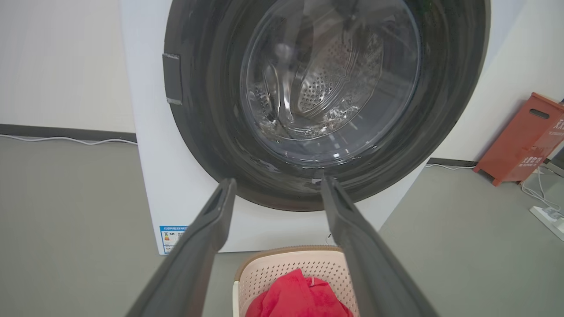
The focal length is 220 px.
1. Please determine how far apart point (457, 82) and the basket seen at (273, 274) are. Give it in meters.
0.489 meters
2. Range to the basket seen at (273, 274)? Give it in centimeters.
44.6 centimeters
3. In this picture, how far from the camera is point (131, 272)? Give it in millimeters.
461 millimeters
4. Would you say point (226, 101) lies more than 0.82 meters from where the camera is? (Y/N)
N
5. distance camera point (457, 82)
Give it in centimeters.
33.7 centimeters
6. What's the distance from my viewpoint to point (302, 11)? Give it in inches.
11.5 inches
